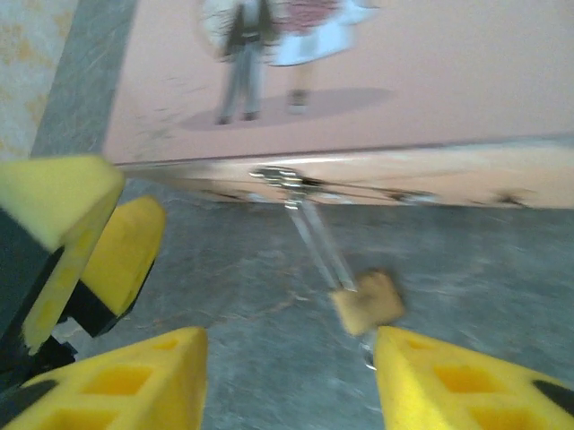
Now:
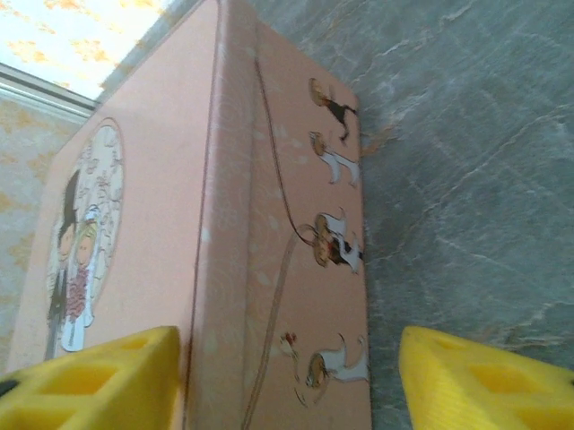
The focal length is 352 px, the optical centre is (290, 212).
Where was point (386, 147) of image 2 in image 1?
out of view
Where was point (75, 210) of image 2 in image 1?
out of view
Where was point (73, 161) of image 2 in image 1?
out of view
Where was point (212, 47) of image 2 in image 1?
out of view
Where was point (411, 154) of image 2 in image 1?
out of view
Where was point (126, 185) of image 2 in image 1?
out of view
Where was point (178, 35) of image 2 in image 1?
out of view
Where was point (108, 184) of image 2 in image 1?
out of view
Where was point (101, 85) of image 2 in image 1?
out of view
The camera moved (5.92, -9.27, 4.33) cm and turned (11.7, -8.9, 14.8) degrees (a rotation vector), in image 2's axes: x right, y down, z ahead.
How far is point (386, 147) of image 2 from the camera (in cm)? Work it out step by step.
Same point in image 1: out of view, so can't triangulate
Depth by eye ≈ 16.3 cm
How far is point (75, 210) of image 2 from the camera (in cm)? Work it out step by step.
Same point in image 1: out of view, so can't triangulate
Depth by eye ≈ 18.4 cm
